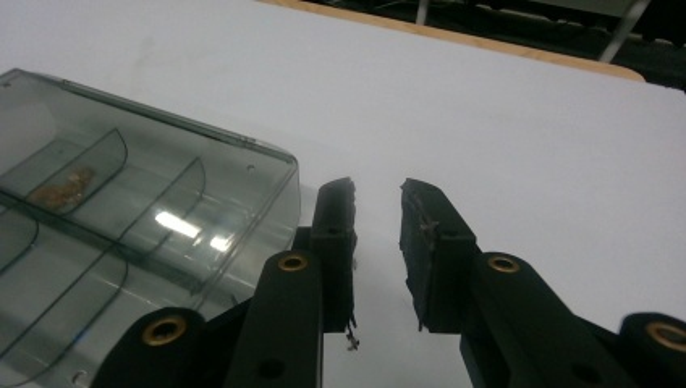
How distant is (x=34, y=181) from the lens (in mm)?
207

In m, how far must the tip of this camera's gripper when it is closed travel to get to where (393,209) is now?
0.10

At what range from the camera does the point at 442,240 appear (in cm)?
7.4

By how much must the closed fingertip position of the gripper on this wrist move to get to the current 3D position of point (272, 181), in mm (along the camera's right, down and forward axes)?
(-45, -13, 70)

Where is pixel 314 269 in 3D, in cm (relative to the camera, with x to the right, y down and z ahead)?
(-0.5, 1.5, 6.9)

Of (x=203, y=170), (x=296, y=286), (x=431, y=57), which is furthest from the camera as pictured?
(x=431, y=57)

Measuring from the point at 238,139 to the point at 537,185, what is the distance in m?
0.18

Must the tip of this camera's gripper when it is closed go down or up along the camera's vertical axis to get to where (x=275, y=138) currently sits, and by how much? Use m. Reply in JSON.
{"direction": "up", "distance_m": 0.044}

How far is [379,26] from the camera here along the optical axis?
0.39 metres

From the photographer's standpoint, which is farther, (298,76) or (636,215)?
(298,76)

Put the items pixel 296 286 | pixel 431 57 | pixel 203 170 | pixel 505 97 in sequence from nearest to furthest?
pixel 296 286 → pixel 203 170 → pixel 505 97 → pixel 431 57

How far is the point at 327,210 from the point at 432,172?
0.15 m

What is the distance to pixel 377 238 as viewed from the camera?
0.19m

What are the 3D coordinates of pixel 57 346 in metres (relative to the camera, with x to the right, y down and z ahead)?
(-0.121, 0.065, 0.148)

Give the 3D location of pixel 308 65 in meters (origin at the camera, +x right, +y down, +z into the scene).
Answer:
(-0.030, -0.111, 0.304)

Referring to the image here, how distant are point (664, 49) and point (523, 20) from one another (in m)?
0.64

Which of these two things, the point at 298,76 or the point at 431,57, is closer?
the point at 298,76

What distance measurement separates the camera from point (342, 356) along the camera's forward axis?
5.96 inches

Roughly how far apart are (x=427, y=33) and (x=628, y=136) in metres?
0.22

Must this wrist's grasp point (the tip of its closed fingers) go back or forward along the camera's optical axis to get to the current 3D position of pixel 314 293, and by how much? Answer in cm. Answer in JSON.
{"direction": "back", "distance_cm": 5.0}

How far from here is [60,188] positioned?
0.20 meters

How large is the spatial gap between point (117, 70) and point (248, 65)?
10.7 cm

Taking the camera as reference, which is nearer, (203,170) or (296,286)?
(296,286)

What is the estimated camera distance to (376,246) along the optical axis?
0.19 metres

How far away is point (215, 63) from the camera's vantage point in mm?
301

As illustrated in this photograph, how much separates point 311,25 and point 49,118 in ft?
0.78

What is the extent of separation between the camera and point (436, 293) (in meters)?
0.08
